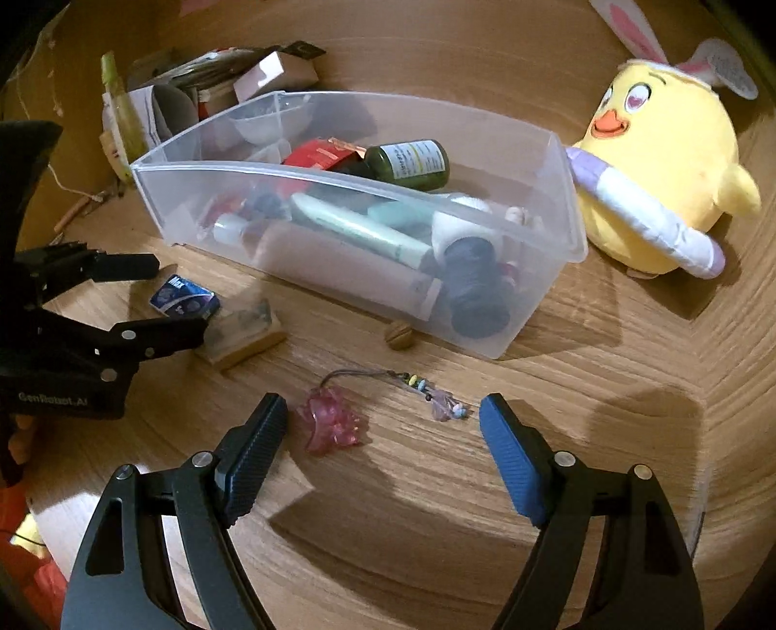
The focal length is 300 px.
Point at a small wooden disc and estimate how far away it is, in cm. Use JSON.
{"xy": [399, 335], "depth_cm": 13.8}
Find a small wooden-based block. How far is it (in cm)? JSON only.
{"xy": [245, 330], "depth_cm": 13.6}
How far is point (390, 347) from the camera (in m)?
0.141
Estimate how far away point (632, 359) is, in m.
0.136
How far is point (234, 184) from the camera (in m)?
0.115
